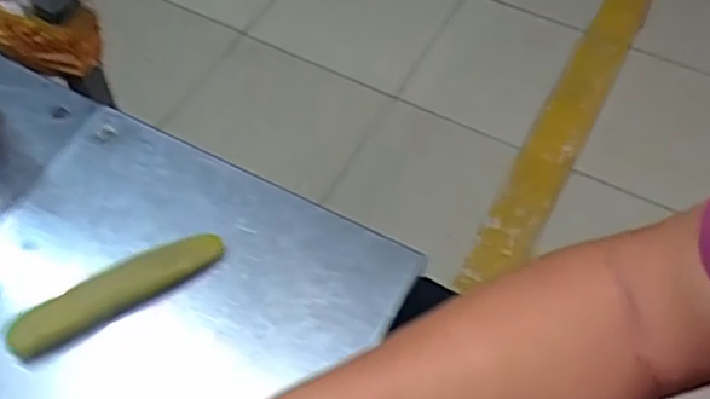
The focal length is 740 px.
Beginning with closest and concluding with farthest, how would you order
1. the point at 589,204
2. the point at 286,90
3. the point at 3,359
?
the point at 3,359 < the point at 589,204 < the point at 286,90

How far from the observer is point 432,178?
175.0 centimetres

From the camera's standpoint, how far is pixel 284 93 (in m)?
1.672

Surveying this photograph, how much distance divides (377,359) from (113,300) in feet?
0.778

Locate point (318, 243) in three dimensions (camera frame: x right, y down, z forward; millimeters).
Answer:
(-27, 33, 546)

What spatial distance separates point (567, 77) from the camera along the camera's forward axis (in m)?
1.632

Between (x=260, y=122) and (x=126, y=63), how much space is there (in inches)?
12.94

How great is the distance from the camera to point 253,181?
1.872 ft

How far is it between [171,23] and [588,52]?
93.5 centimetres

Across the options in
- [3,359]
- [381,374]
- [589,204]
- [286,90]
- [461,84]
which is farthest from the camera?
[461,84]

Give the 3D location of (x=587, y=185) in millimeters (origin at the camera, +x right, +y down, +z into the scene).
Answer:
(449, -27, 1458)

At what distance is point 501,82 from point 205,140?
760mm

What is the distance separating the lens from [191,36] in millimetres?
1616

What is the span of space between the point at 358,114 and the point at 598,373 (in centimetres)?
135.4

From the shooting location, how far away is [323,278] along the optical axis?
0.536 metres

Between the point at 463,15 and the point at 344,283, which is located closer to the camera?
the point at 344,283

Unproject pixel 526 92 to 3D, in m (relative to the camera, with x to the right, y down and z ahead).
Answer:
(0.435, -0.272, 1.904)

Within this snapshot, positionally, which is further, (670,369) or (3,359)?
(3,359)

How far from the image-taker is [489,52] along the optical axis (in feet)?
6.090

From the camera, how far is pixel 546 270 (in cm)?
38.1

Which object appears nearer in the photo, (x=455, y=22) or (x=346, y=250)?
(x=346, y=250)

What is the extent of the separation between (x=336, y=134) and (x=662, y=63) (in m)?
0.739

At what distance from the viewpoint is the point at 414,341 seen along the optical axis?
14.26 inches
